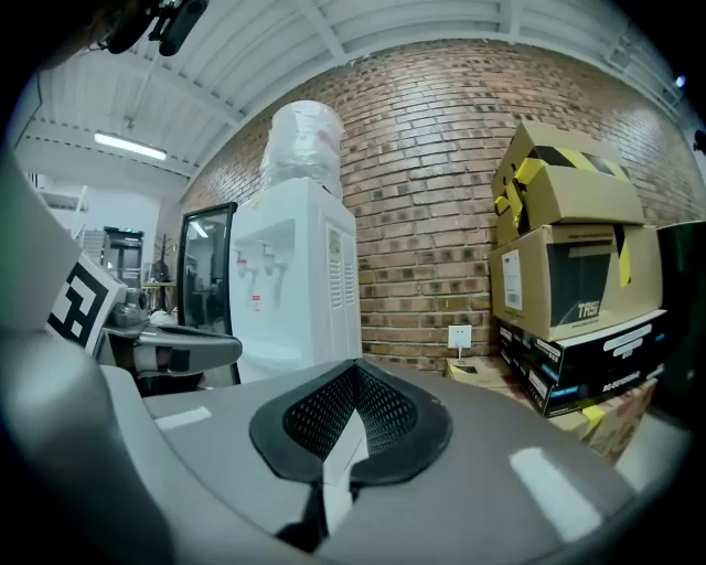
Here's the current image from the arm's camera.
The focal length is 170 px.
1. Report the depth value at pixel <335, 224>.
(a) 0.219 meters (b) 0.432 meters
b
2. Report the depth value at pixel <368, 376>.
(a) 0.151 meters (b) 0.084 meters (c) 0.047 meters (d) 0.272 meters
b
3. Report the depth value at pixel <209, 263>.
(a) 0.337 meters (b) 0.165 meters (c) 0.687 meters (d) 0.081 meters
c
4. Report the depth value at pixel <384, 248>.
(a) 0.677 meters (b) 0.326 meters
a
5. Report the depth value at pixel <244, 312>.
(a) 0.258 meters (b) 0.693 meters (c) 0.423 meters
c
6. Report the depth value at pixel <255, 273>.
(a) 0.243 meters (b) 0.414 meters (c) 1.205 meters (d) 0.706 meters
b
